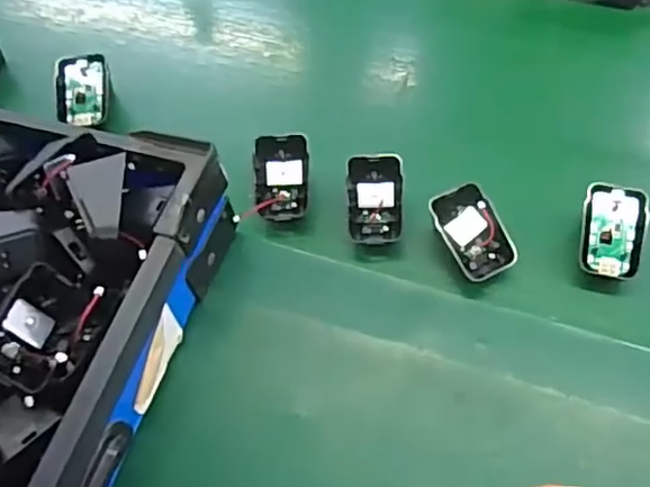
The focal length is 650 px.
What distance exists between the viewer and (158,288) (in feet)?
1.342

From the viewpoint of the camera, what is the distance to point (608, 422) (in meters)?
0.418

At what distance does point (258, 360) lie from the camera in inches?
17.93

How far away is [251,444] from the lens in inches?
16.80

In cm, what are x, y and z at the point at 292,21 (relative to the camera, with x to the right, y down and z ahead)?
(-3.1, -22.8, 65.5)

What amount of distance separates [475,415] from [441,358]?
0.043 meters

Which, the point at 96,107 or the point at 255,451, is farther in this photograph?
the point at 96,107

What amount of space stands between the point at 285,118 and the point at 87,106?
173mm

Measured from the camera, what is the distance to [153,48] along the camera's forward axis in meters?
0.639

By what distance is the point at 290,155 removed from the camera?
51.8 centimetres

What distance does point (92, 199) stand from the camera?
422mm

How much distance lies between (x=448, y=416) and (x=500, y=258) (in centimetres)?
12.5

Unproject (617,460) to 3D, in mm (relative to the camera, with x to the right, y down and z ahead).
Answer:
(185, 135, 402)

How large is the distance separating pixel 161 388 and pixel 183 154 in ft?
0.512

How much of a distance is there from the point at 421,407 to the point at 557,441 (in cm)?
8.7

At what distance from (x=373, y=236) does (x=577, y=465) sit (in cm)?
21.1

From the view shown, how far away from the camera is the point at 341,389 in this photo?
43.6 cm

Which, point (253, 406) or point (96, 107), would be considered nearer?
point (253, 406)

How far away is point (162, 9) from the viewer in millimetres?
689

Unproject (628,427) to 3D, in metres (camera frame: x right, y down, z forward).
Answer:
(0.199, 0.119, 0.416)
